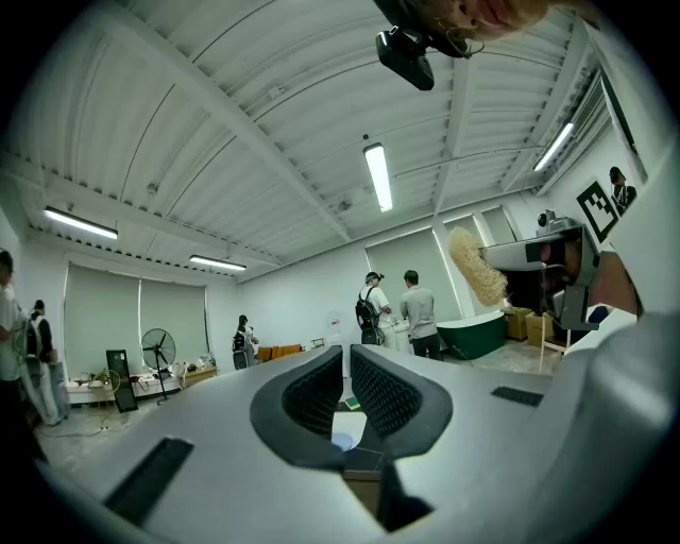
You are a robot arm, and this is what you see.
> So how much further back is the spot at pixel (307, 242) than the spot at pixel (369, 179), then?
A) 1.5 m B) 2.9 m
A
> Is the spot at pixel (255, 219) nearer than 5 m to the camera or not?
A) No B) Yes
B
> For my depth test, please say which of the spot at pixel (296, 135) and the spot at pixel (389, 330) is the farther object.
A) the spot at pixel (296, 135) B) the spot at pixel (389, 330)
B
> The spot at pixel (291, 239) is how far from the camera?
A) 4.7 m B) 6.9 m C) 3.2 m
C
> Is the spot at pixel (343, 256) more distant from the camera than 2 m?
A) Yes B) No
A
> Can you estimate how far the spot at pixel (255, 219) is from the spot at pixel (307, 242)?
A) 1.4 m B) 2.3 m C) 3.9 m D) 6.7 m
A
